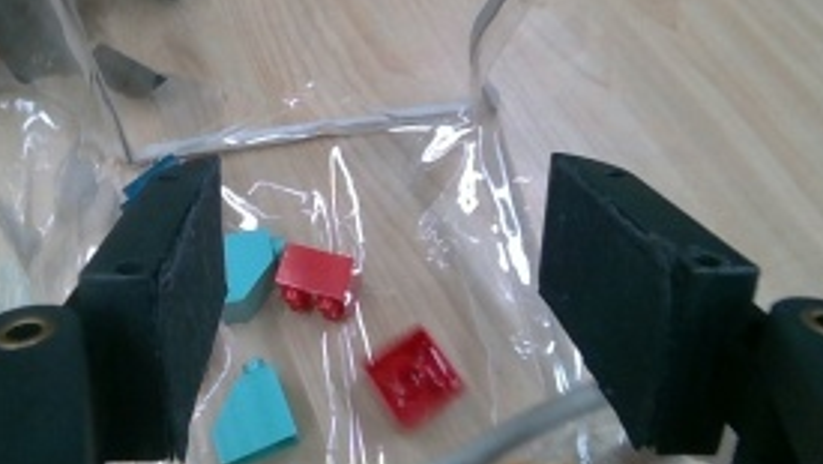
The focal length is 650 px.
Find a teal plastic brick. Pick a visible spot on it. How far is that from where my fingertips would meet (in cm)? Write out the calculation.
Where the fingertips would meet: pixel (379, 193), depth ≈ 11.2 cm
Teal plastic brick: pixel (255, 432), depth ≈ 25.0 cm
Forward = object depth − fingertip depth = 25.0 − 11.2 = 13.8 cm
Right of the fingertips ≈ -3.7 cm
Down from the fingertips ≈ 10.0 cm
Straight-line distance = √(forward² + right² + down²) = √(13.8² + (-3.7)² + 10.0²) = 17.4 cm
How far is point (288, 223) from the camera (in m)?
0.327
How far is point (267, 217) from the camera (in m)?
0.329
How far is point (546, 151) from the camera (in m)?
0.344
